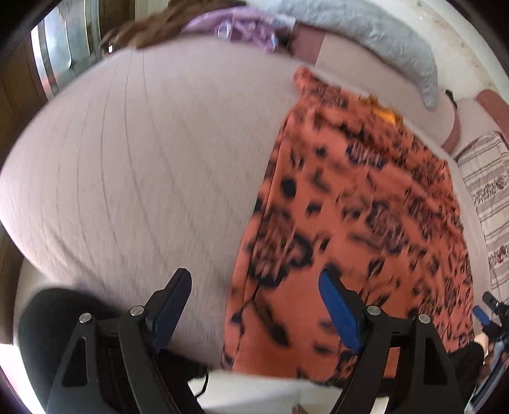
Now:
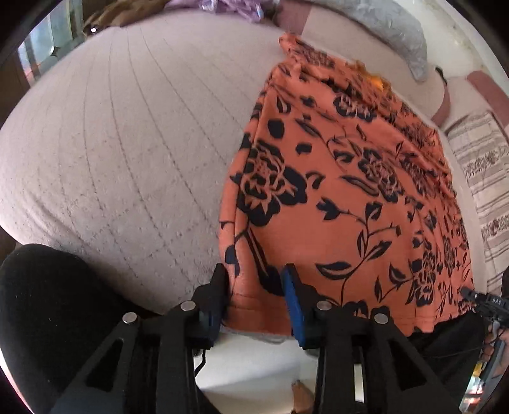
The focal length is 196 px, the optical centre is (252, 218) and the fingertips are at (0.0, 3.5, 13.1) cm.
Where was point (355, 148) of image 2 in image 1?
[364, 201]
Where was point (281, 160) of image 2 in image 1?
[292, 223]
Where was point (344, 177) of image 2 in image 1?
[351, 235]
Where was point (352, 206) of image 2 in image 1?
[356, 265]
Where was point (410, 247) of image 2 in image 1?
[409, 297]
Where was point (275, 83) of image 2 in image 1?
[290, 131]
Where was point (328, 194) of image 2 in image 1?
[335, 254]
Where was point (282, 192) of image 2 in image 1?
[291, 256]
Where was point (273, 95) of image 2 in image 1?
[287, 147]
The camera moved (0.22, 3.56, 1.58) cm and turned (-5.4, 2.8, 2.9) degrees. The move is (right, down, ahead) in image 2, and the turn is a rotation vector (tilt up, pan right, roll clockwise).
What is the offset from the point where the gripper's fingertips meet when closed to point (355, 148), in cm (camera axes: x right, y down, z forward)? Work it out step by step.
Same point in image 1: (364, 201)
Lens distortion: too large to triangulate
Depth by eye ≈ 17.8 cm
Right of the camera ≈ 11.1 cm
Down from the camera ≈ -7.4 cm
From the fingertips = (right, down, depth) - fingertips = (11.1, -7.4, 17.8) - (0.0, 3.5, 13.1) = (11.1, -10.9, 4.7) cm
Between the fingers? no
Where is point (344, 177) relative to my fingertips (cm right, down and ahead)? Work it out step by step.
Same point in image 1: (351, 235)
Lens distortion: too large to triangulate
Depth by eye ≈ 15.6 cm
Right of the camera ≈ 8.1 cm
Down from the camera ≈ -3.6 cm
From the fingertips = (right, down, depth) - fingertips = (8.1, -3.6, 15.6) - (0.0, 3.5, 13.1) = (8.1, -7.1, 2.5) cm
Between the fingers? no
